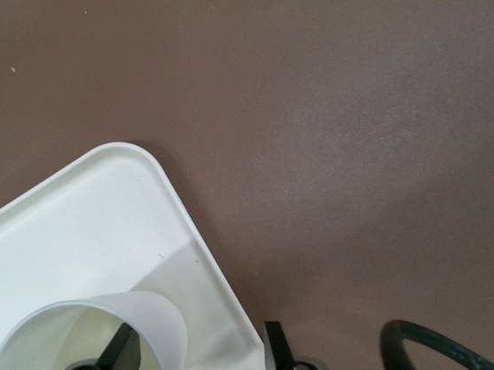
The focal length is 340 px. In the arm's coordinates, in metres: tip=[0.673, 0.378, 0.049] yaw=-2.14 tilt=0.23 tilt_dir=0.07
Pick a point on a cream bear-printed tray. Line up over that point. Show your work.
Cream bear-printed tray: pixel (71, 237)
Where the gripper would land: (215, 312)
Error right in the picture ≈ -0.095 m
Error up in the picture ≈ 0.048 m
Picture right, in the arm's axes = (cos(yaw), sin(yaw)) = (cos(-2.14), sin(-2.14)) = (-0.539, -0.842)
Picture up, in the arm's axes = (-sin(yaw), cos(yaw)) = (0.842, -0.539)
Move = error right × picture right + error up × picture up = -0.095 × (-0.539, -0.842) + 0.048 × (0.842, -0.539) = (0.092, 0.054) m
New position = tip + move = (0.673, 0.378) + (0.092, 0.054) = (0.765, 0.432) m
Length of the move = √(0.092² + 0.054²) = 0.107 m
Lined up already (within 0.02 m)? 0.107 ≥ 0.02, so no
